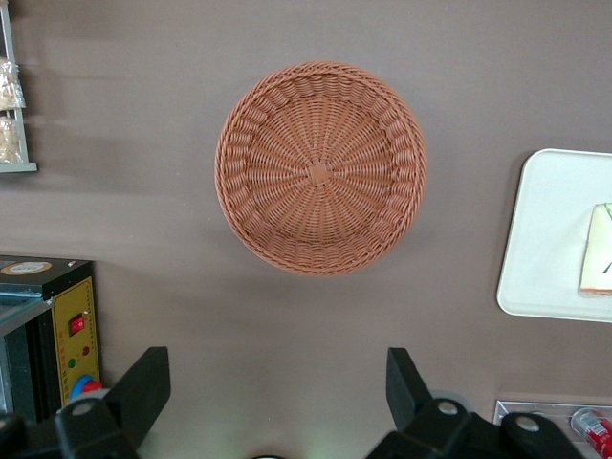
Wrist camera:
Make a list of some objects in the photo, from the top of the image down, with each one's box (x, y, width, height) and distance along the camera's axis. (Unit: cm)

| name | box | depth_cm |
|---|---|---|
| round wicker basket | [215, 62, 211, 213] | 55.5 |
| white rectangular tray | [497, 149, 115, 173] | 56.3 |
| black and yellow machine | [0, 255, 101, 169] | 51.6 |
| clear plastic tray | [493, 401, 119, 58] | 64.8 |

